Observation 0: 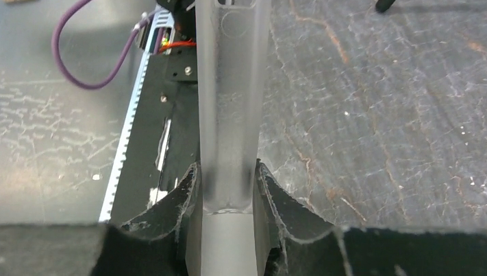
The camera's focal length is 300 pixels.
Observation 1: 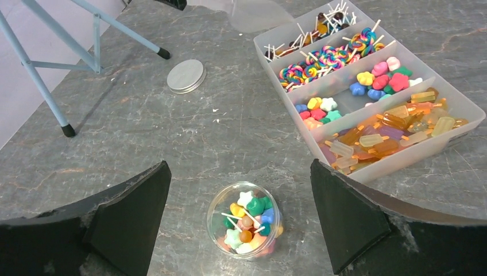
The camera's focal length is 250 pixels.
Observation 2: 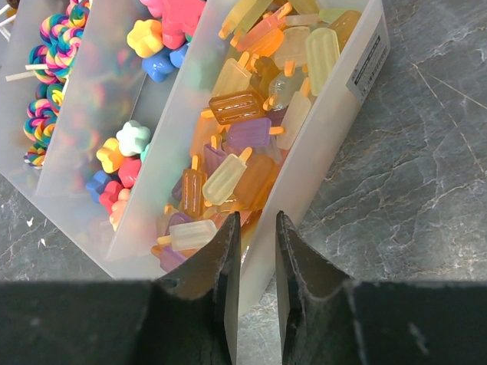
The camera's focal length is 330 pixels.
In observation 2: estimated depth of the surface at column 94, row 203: 23.3 centimeters.
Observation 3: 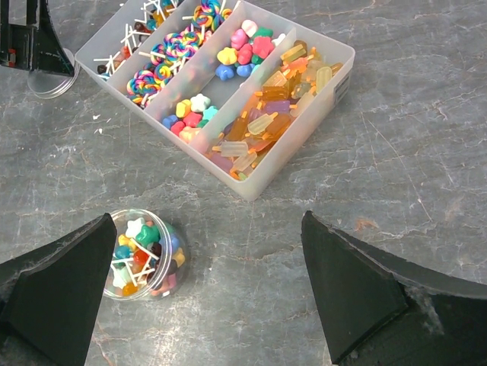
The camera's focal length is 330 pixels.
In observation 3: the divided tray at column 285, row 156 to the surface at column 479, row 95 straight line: 19.6 centimeters.
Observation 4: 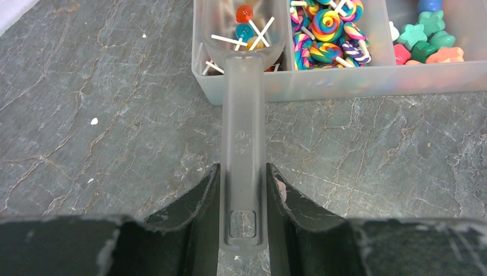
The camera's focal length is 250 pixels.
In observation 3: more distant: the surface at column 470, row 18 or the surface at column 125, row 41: The surface at column 125, row 41.
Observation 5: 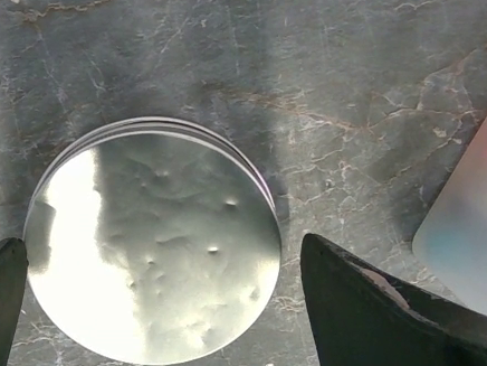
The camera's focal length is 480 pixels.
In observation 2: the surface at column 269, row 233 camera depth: 15.5 centimeters.
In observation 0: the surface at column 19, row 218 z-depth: 35.8 centimeters.
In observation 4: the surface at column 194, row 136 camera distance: 22.5 centimeters.
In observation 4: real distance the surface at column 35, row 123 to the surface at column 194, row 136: 15.5 centimeters.
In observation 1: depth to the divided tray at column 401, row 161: 28.4 centimeters.
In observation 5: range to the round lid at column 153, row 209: 14.7 centimeters.
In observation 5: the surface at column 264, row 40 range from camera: 14.7 centimeters.
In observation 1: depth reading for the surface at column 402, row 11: 44.0 centimeters.
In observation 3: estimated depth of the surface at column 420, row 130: 34.0 centimeters.
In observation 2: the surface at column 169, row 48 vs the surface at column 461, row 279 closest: The surface at column 461, row 279.
